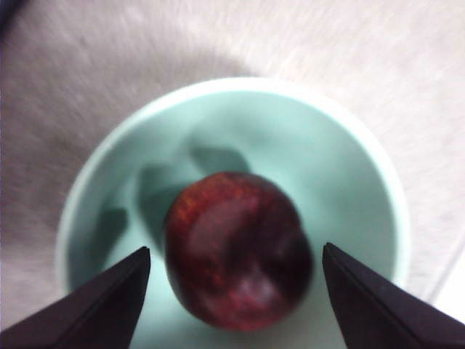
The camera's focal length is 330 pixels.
How far forward is the teal bowl seen at (330,156), measured from the fingertips along where the gripper points? A rough figure will do. Answer: For the fingertips to be even with the teal bowl seen at (330,156), the arm must advance 25 mm.
Based on the hand-eye camera, up or down to aim at the teal bowl seen at (330,156)? Answer: In image space, the end effector points at the teal bowl seen at (330,156) after moving up.
To get my fingers lined up with the teal bowl seen at (330,156), which way and how far do I move sideways? A rough figure will do. Answer: I need to move sideways to line up with the teal bowl seen at (330,156), and the move is 37 mm right.
Quick one: gripper-relative move to the dark maroon plum seen at (236,251), all three components? A rough figure will do. Answer: Measured from the fingertips in the gripper frame, the dark maroon plum seen at (236,251) lies 1 mm left, 8 mm up and 10 mm back.
